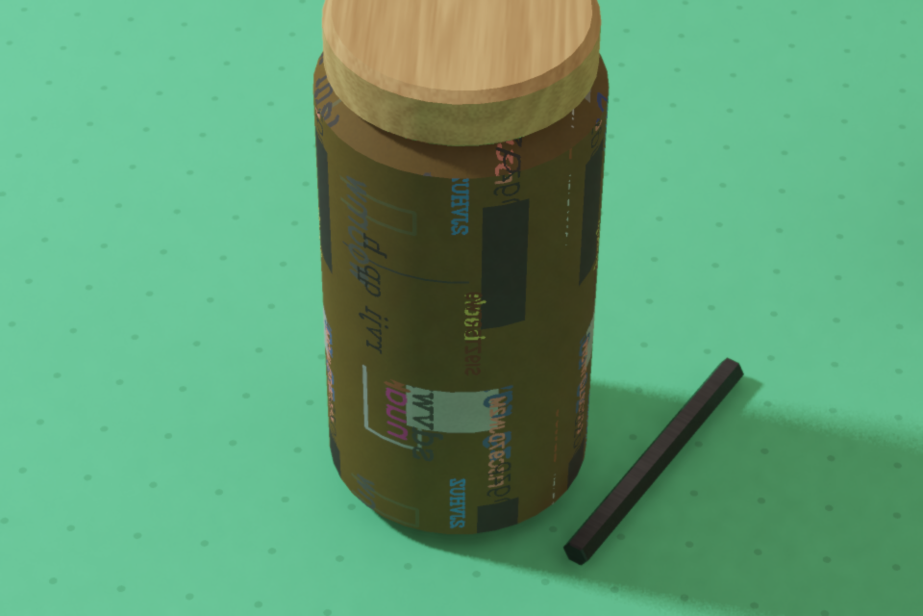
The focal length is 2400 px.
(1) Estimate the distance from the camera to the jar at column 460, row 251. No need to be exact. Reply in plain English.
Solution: Along the camera's viewing axis, the jar at column 460, row 251 is 52 centimetres out.
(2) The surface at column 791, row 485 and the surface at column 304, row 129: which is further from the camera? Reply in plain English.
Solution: Between the surface at column 791, row 485 and the surface at column 304, row 129, the object deeper in the scene is the surface at column 304, row 129.
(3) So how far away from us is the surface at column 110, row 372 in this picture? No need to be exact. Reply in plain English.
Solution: The surface at column 110, row 372 appears at a camera distance of 63 centimetres.
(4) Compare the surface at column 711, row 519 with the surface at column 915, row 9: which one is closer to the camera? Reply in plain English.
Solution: From the camera's viewpoint, the closer of the surface at column 711, row 519 and the surface at column 915, row 9 is the surface at column 711, row 519.
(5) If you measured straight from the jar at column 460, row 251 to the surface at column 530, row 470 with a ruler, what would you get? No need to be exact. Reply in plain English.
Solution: The 3D distance between the jar at column 460, row 251 and the surface at column 530, row 470 comes to 8 centimetres.
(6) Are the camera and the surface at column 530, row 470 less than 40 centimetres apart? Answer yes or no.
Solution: no
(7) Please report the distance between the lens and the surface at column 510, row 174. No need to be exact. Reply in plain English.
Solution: From the viewpoint of this photo, the surface at column 510, row 174 is 51 centimetres away.
